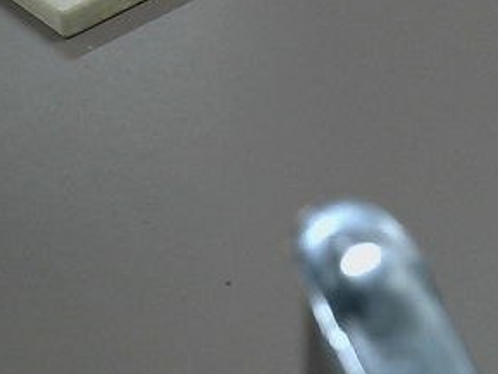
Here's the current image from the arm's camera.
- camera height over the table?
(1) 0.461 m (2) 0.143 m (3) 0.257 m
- 3
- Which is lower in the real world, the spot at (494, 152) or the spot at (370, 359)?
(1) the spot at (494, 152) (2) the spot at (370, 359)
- 1
